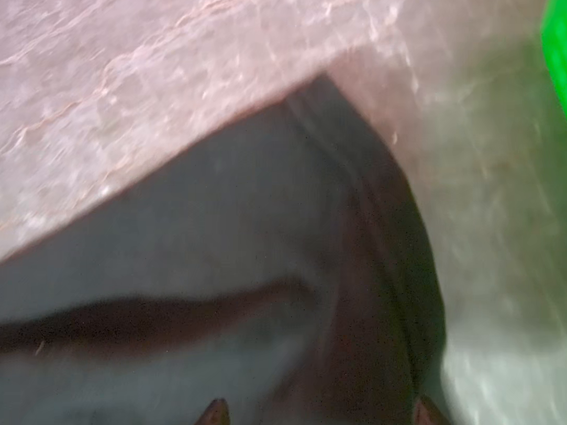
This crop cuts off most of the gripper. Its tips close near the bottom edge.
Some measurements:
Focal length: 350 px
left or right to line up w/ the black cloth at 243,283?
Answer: left
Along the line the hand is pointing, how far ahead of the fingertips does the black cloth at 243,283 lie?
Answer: 2.8 in
